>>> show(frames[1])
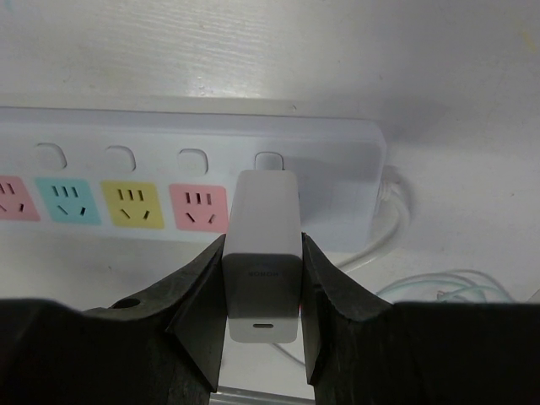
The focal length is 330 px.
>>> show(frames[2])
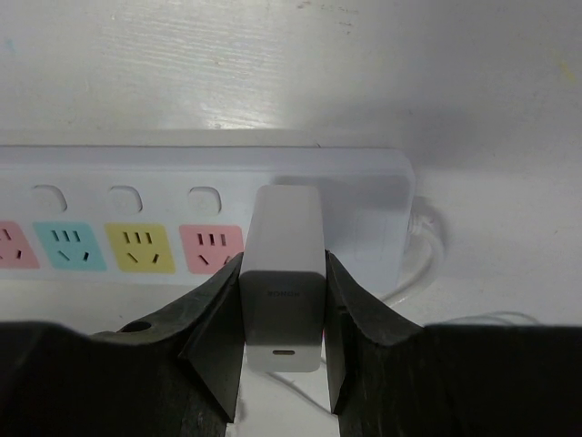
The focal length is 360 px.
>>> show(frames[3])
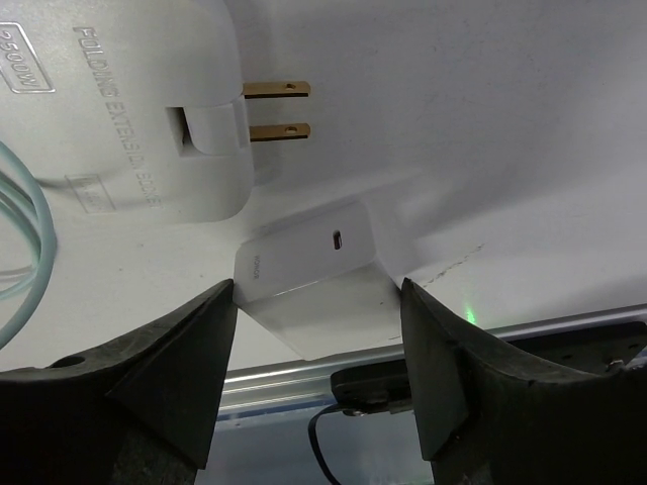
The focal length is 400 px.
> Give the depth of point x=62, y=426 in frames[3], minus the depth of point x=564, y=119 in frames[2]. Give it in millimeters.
-119 mm.
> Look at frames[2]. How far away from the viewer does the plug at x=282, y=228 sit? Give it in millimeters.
134 mm.
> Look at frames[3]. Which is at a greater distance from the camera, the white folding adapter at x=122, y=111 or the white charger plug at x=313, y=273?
The white charger plug.
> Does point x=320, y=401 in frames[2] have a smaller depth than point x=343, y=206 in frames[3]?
No.
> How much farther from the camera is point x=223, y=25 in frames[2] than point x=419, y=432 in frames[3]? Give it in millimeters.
48 mm.
